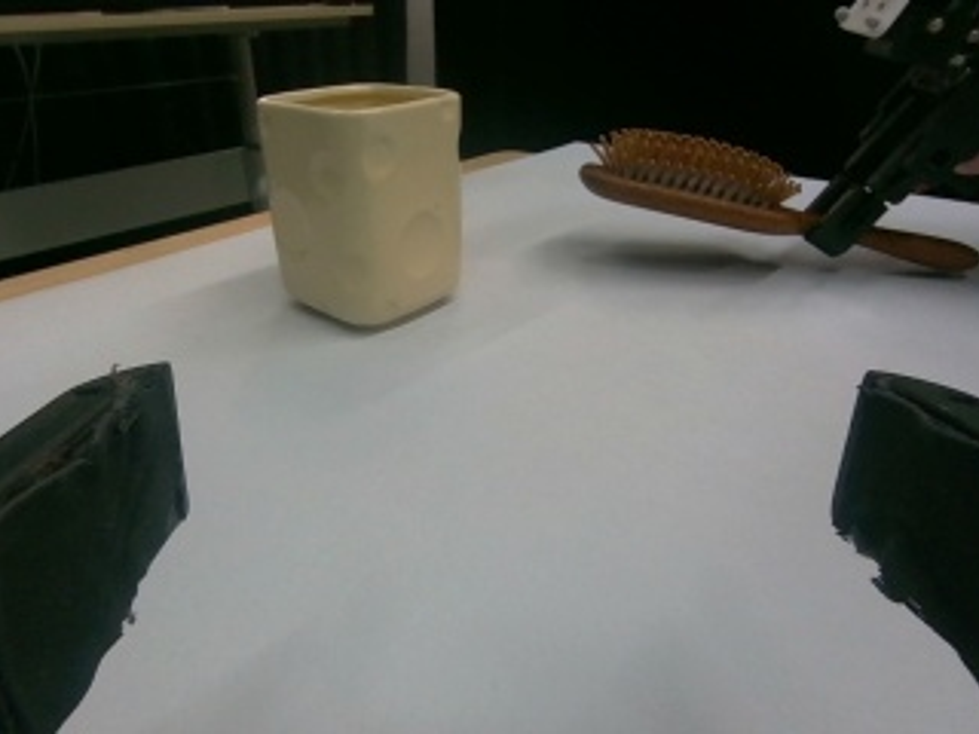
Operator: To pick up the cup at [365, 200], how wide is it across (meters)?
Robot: 0.098m or so.
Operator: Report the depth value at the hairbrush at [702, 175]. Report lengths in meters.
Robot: 0.389m from the camera.
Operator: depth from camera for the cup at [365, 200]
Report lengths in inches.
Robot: Its depth is about 12.1in.
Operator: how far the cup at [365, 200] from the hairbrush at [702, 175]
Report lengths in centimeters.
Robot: Looks like 20.7cm.
